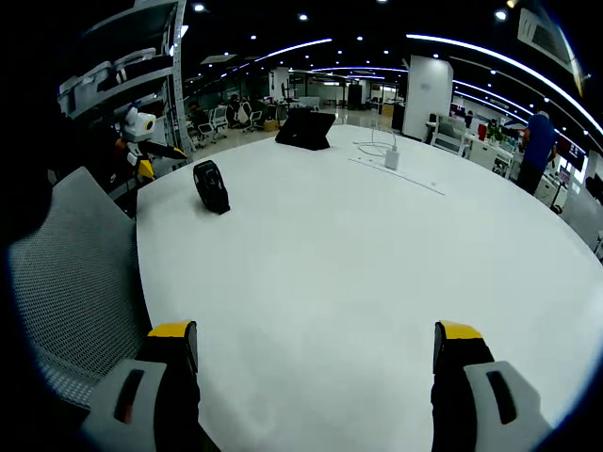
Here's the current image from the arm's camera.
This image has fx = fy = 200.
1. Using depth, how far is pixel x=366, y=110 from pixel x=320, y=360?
6816 mm
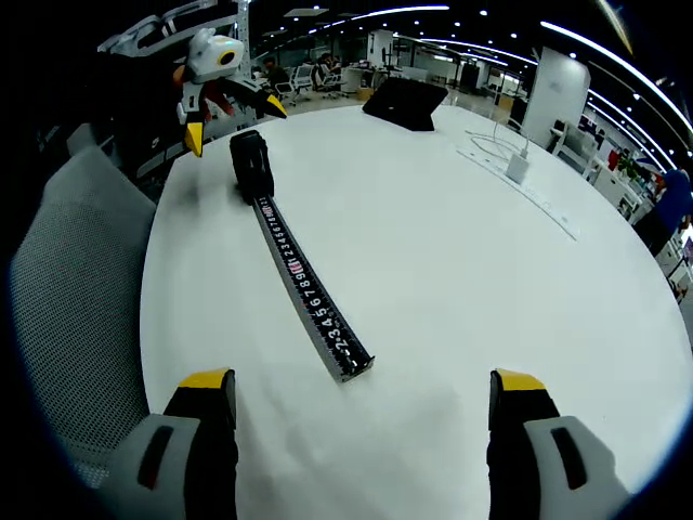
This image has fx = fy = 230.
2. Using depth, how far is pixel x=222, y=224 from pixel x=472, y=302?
290 mm
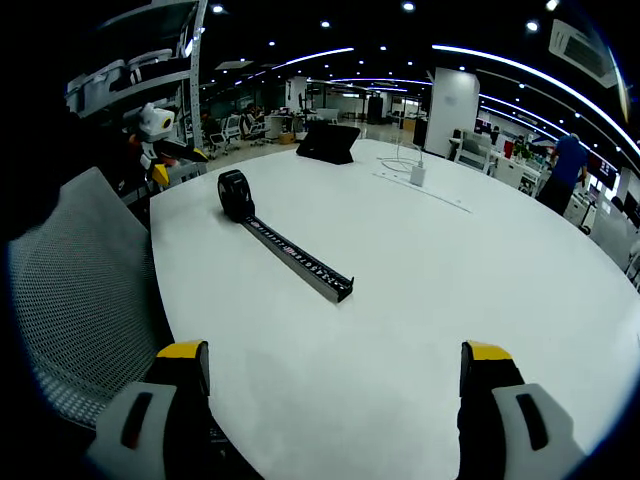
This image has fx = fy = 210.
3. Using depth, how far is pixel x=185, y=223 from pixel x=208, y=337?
283 mm
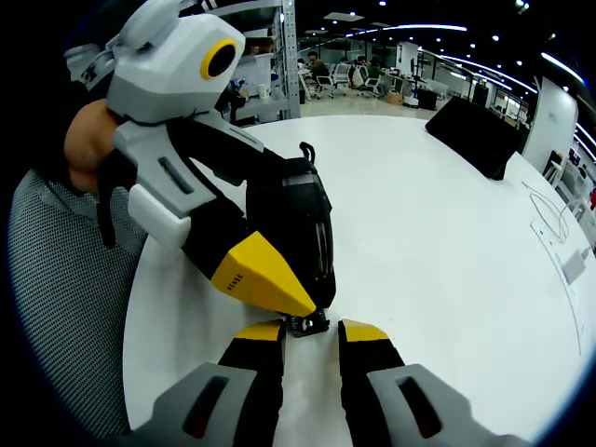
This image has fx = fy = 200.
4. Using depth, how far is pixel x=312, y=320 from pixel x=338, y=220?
106 mm
